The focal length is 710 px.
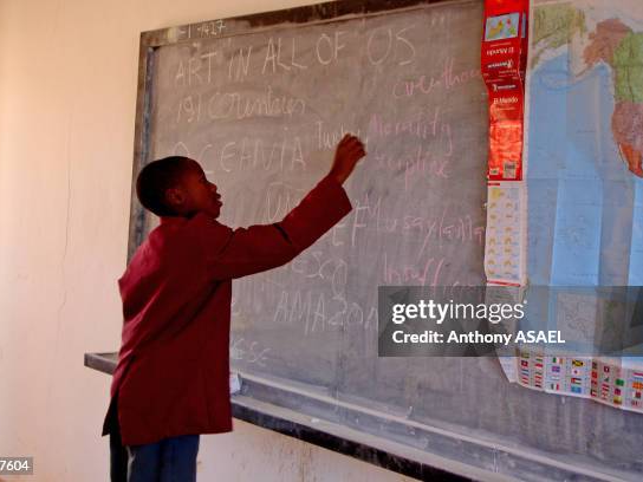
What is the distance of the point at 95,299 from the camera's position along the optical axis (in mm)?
3176

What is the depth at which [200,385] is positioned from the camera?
5.82ft

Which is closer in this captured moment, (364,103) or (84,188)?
(364,103)

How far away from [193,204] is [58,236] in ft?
6.14

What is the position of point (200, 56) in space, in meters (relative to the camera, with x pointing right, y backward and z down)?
(-0.45, -2.62, -0.68)

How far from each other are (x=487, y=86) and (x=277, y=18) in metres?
0.83

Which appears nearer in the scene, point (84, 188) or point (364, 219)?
point (364, 219)

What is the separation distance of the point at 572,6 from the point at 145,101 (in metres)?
1.73

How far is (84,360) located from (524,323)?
1986mm

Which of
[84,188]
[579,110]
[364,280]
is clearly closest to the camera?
[579,110]

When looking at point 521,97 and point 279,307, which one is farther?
point 279,307

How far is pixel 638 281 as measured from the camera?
1.56m

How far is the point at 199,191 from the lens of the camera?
181 cm

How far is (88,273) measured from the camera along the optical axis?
3218 mm

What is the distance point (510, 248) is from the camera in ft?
5.79

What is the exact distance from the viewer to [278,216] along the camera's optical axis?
7.74 ft

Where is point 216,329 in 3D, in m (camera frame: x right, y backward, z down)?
(-0.27, -1.81, 0.22)

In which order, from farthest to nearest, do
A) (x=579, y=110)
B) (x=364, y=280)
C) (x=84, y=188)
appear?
(x=84, y=188) > (x=364, y=280) > (x=579, y=110)

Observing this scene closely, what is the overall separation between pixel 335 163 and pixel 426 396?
694 mm

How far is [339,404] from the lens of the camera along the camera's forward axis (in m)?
2.11

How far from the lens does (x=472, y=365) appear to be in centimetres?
185

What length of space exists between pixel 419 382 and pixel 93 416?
1.83m

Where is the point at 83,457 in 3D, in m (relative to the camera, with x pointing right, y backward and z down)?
(-1.09, -3.24, 0.99)
